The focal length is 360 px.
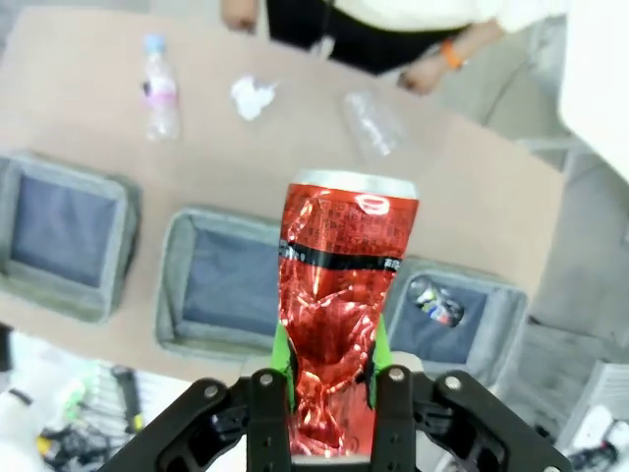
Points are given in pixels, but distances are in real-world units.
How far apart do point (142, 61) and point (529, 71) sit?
1.930m

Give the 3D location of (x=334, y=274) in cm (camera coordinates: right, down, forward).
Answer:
(0.7, 0.9, 11.1)

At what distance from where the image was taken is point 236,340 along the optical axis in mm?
586

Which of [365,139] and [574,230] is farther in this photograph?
[574,230]

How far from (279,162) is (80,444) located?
34.05 inches

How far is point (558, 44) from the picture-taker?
1.391 metres

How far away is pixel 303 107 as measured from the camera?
550mm

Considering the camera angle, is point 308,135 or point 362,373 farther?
point 308,135

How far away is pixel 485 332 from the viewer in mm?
680

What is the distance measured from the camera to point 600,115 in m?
0.681

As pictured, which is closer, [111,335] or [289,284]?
[289,284]

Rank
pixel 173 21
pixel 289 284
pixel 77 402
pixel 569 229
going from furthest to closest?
pixel 569 229 → pixel 77 402 → pixel 173 21 → pixel 289 284

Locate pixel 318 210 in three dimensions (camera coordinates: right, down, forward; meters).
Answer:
(0.002, -0.011, 0.109)

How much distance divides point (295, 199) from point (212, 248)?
46.6cm

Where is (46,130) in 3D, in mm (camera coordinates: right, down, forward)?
(-454, -197, 472)

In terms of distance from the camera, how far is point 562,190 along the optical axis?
67.7 centimetres

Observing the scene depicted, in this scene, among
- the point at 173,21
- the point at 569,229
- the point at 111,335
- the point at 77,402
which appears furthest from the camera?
the point at 569,229

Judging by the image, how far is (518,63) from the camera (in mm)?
1547

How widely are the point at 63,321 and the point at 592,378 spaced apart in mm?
1742

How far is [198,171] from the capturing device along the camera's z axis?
21.21 inches

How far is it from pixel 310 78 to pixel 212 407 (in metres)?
0.551

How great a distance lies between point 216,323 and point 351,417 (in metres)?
0.494

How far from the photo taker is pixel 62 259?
0.511m
